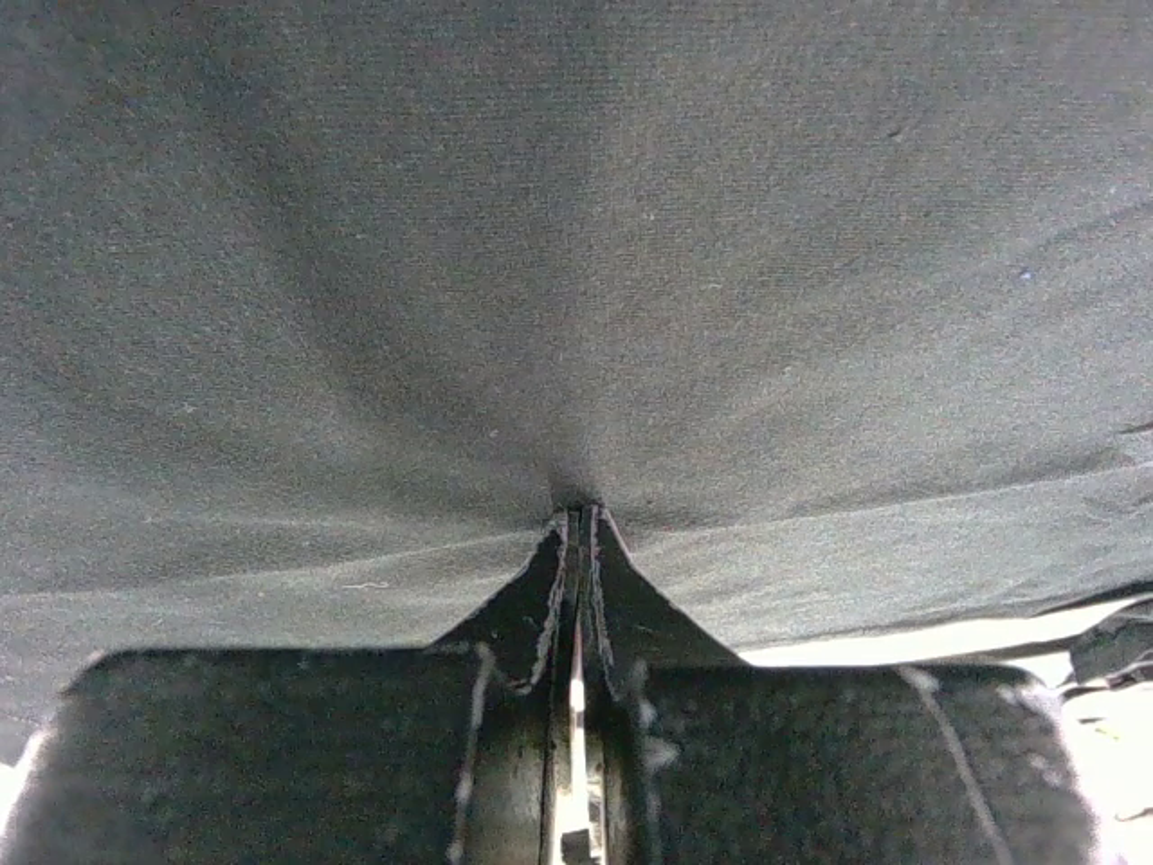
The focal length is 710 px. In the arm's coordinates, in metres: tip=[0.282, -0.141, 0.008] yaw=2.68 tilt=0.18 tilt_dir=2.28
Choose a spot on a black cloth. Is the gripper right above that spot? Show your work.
Black cloth: at (373, 283)
Going straight down, the gripper lands at: (578, 523)
Error right in the picture ≈ -0.024 m
Error up in the picture ≈ 0.074 m
Picture right, in the arm's axes = (cos(yaw), sin(yaw)) = (cos(2.68), sin(2.68)) = (-0.895, 0.445)
Picture up, in the arm's axes = (-sin(yaw), cos(yaw)) = (-0.445, -0.895)
Move = error right × picture right + error up × picture up = -0.024 × (-0.895, 0.445) + 0.074 × (-0.445, -0.895) = (-0.011, -0.077) m
Target = tip + move = (0.282, -0.141) + (-0.011, -0.077) = (0.271, -0.218) m
Length of the move = √((-0.011)² + (-0.077)²) = 0.078 m
Lined up (within 0.02 m)? 0.078 ≥ 0.02, so no
